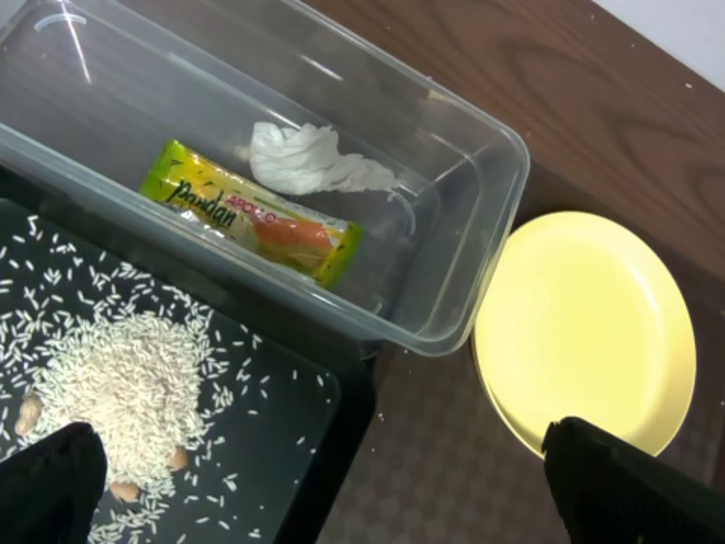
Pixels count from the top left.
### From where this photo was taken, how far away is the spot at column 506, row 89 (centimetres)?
Depth: 40.8 centimetres.

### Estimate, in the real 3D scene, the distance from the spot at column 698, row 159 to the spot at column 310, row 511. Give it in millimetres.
~444 millimetres

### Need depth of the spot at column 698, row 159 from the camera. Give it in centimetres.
Somewhere near 46.1 centimetres.

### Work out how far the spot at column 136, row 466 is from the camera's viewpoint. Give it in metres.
0.268 metres from the camera.

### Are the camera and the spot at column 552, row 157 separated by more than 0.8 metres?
no

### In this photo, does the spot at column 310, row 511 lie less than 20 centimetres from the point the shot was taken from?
no

